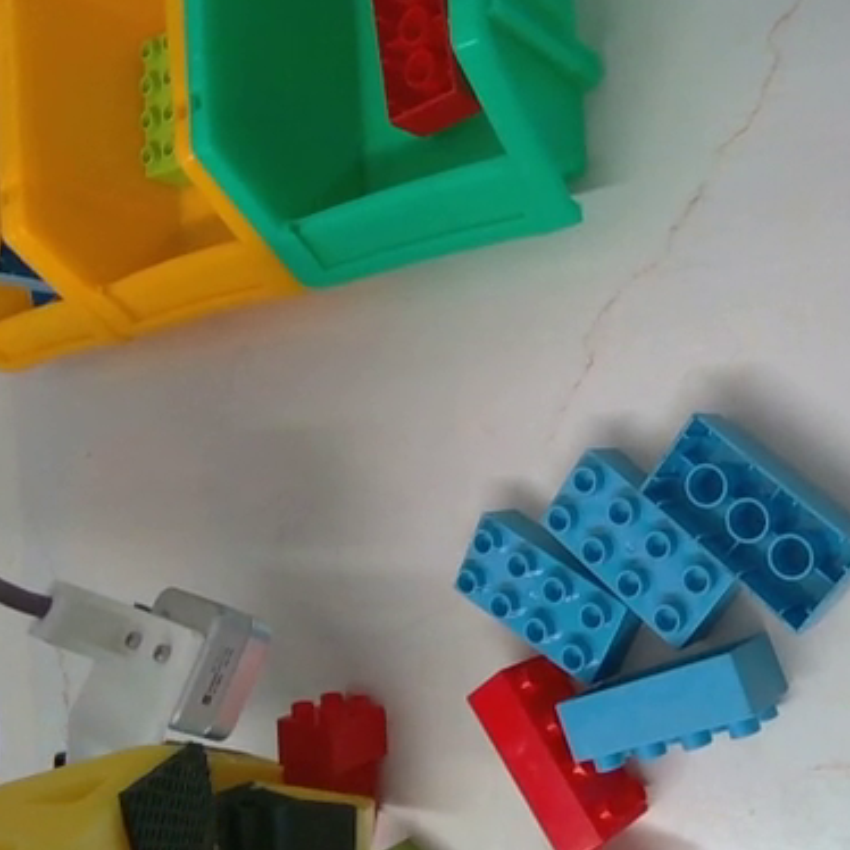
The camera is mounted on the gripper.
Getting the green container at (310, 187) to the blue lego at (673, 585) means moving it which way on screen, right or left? right
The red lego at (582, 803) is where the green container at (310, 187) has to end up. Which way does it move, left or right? right
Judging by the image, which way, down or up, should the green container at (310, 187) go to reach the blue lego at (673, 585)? down
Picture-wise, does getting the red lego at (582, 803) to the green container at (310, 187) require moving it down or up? up
